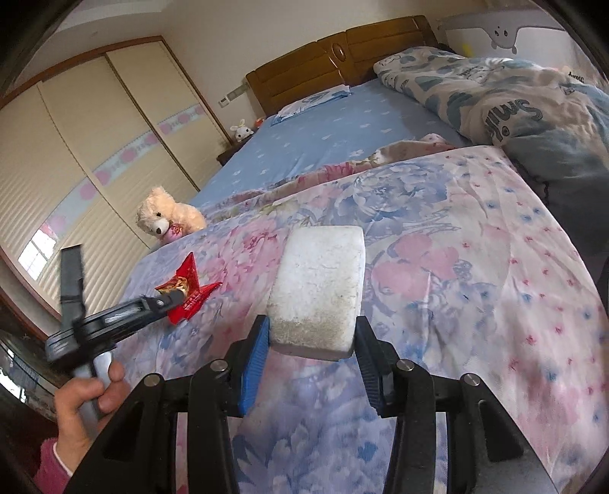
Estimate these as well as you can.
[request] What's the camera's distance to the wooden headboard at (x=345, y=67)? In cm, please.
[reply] I'd estimate 149.1 centimeters.
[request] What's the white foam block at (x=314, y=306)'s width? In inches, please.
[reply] It's about 1.9 inches across.
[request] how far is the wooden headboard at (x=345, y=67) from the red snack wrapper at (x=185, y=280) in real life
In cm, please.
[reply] Roughly 213.7 centimeters in a straight line.
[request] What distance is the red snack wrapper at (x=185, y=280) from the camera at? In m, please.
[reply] Estimated at 0.264 meters.
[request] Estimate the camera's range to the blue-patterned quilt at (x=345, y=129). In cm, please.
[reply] 76.9 centimeters.
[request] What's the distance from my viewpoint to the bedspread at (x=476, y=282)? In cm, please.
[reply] Its depth is about 13.6 centimeters.
